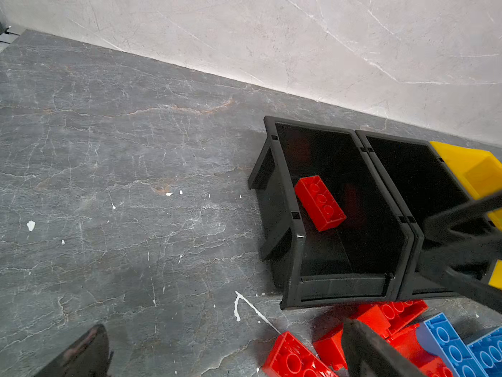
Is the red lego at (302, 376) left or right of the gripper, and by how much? Right 2.3 in
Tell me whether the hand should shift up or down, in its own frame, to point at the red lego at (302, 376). Down
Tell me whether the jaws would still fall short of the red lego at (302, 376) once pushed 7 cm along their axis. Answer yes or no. No
